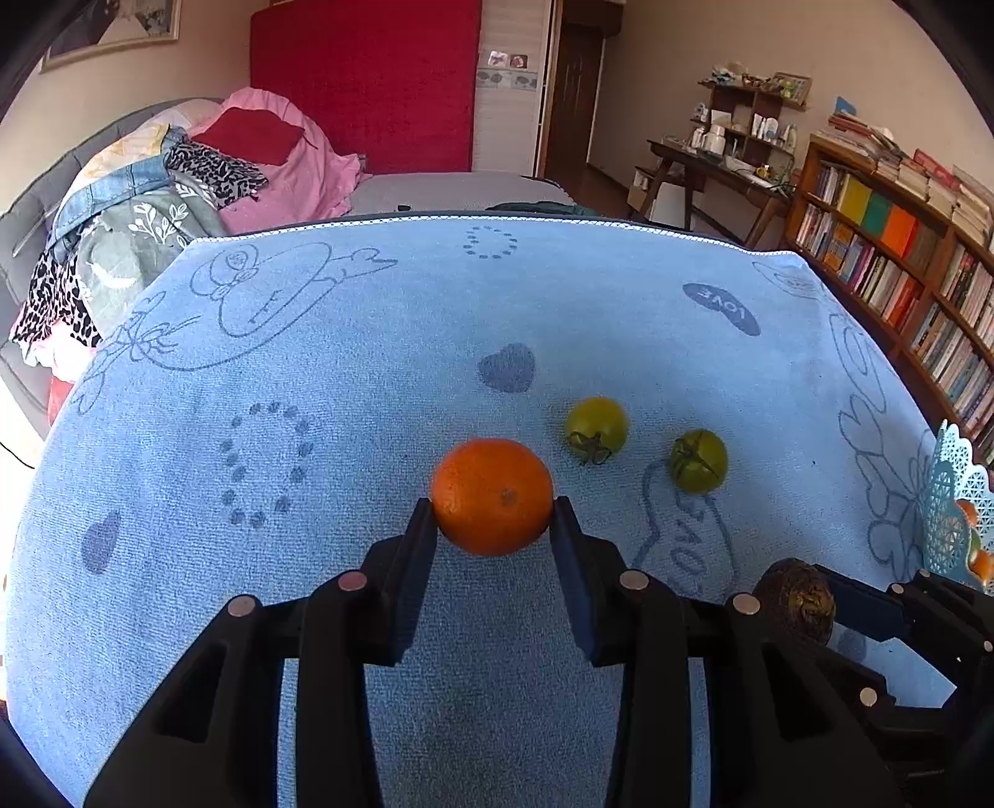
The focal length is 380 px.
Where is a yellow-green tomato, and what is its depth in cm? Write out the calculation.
Location: (598, 422)
Endpoints: (571, 449), (622, 408)
Size in the image = sqrt((622 - 571)^2 + (449 - 408)^2) = 65 px
True size: about 2.9 cm
Depth = focal length * true size / size in the image = 380 * 2.9 / 65 = 17.0 cm
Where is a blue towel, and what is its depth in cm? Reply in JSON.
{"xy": [274, 405], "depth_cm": 17.1}
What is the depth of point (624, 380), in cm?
20.8
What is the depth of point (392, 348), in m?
0.20
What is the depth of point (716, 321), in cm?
26.3
